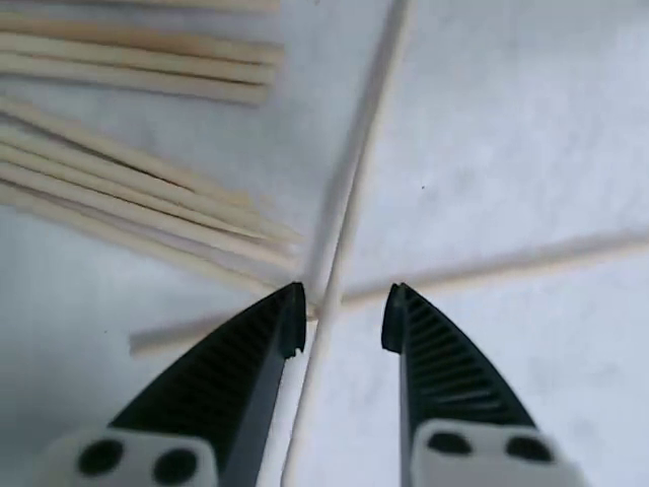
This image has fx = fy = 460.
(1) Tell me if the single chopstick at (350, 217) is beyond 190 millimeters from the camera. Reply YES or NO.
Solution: NO
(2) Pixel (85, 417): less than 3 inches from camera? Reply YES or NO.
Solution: NO
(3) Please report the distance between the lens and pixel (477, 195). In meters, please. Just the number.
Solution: 0.156
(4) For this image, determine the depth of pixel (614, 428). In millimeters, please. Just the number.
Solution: 177
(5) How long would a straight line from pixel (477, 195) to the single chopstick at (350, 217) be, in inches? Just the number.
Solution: 1.7
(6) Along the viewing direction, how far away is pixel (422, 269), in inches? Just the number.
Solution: 6.3
